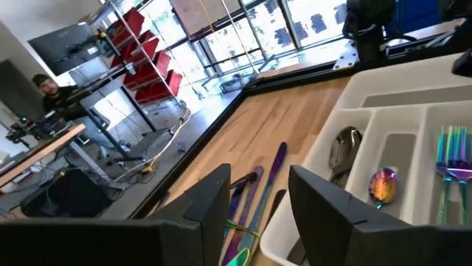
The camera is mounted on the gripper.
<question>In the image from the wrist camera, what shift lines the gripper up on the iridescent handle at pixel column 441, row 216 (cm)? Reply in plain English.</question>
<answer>19.0 centimetres right and 10.0 centimetres down to line up with the iridescent handle at pixel column 441, row 216.</answer>
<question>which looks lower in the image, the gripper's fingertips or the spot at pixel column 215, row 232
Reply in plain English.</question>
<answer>The spot at pixel column 215, row 232 is lower in the image.</answer>
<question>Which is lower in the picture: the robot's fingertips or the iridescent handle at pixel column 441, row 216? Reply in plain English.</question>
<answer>The iridescent handle at pixel column 441, row 216 is lower in the picture.</answer>
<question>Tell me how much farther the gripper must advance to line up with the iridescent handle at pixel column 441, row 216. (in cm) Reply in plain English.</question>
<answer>Around 9.6 centimetres to go.</answer>
